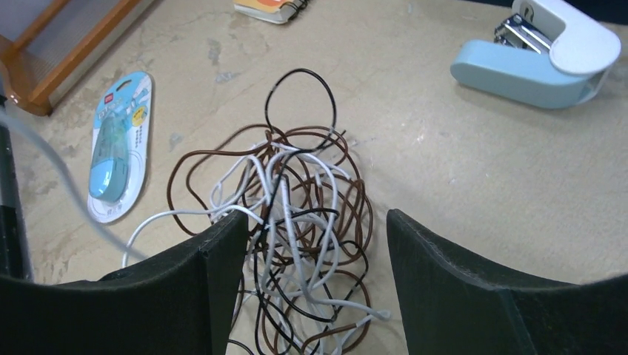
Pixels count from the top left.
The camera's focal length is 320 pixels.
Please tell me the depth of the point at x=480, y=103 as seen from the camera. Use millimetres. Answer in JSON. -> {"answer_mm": 183}
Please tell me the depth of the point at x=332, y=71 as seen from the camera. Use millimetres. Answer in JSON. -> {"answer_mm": 234}
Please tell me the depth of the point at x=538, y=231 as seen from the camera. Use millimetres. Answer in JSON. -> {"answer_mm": 149}
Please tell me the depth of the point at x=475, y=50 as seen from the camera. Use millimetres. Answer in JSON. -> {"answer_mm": 171}
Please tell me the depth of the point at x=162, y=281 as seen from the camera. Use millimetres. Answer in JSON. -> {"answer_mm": 70}
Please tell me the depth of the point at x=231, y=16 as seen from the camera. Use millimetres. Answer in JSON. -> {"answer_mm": 312}
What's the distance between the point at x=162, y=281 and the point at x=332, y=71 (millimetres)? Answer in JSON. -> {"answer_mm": 199}
